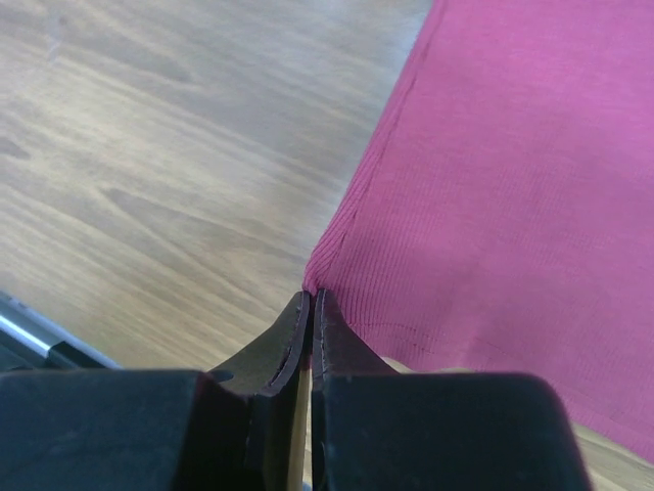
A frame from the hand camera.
Between the spot at pixel (x=173, y=465) and the spot at pixel (x=407, y=359), how far is it? Report lengths in inches. A rough figure will do.
About 6 inches.

2 inches: is the spot at pixel (x=173, y=465) farther than that from the camera? Yes or no?
No.

Tell me how far it is between the spot at pixel (x=384, y=56) and the spot at pixel (x=477, y=354). Report lengths in inches. A rough figure will do.
About 5 inches.

depth of the spot at pixel (x=407, y=359)
Report lengths in inches. A rough figure will do.
About 7 inches.

